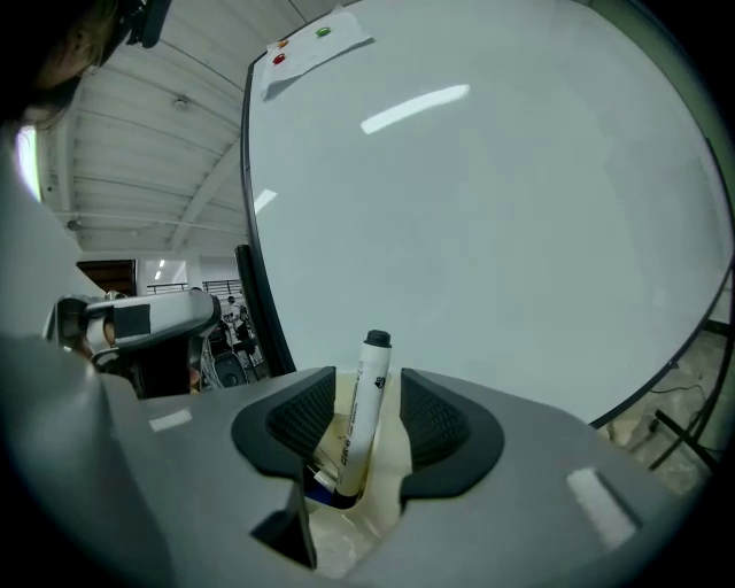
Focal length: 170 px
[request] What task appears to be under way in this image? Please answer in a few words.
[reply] Handling a marker before a whiteboard.
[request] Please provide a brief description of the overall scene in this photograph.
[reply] A wide-angle view shows a gripper with two dark, textured fingers near a white marker with a dark cap. A large, mostly blank board with a sheet of paper attached near its upper left corner fills much of the view. Part of a person and an indoor space with a pale, beamed ceiling are visible on the left.
[request] Has the whiteboard at column 493, row 207 got more than 0.2m of space between it and the camera? (yes/no)
[reply] no
[request] please estimate depth for point column 286, row 294
Round it. Reply in plain English.
[reply] Roughly 0.17m from the viewpoint.
[request] does point column 501, row 238 sit closer to the lens than point column 218, row 263 does
(yes/no)
[reply] yes
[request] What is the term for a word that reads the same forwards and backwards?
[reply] Such a word is called a palindrome.
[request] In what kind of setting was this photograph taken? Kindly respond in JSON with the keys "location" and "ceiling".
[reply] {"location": "indoors", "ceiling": "pale with beams"}
